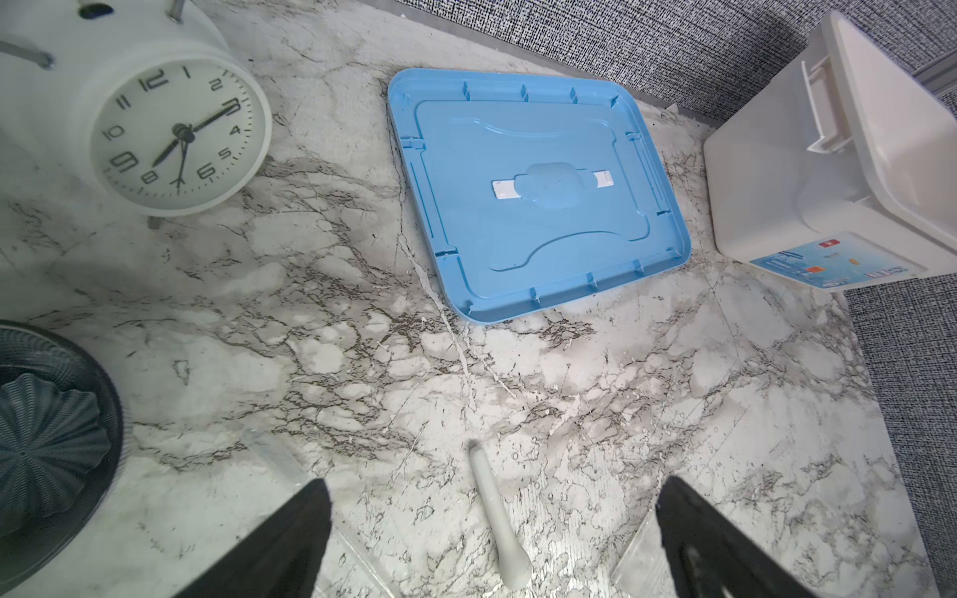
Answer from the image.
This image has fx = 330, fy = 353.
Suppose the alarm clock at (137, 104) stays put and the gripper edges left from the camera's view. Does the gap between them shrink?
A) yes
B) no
A) yes
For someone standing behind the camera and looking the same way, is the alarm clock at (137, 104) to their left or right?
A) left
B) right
A) left
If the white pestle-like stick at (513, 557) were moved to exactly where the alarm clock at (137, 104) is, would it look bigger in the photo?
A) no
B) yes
B) yes
